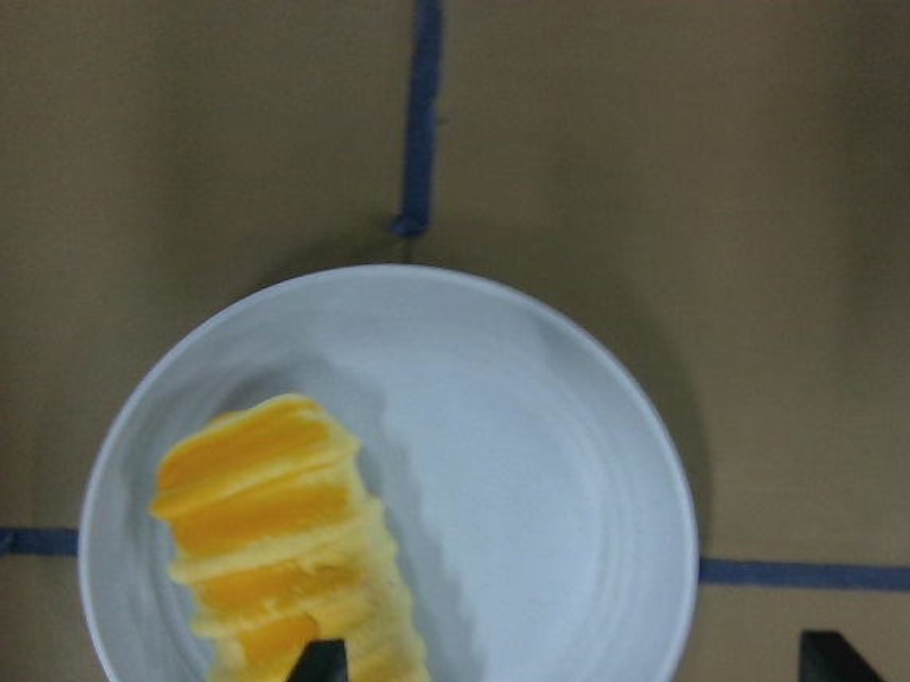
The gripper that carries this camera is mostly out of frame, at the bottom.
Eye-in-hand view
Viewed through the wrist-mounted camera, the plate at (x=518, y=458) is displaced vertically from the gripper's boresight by 2cm up.
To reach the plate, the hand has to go left.
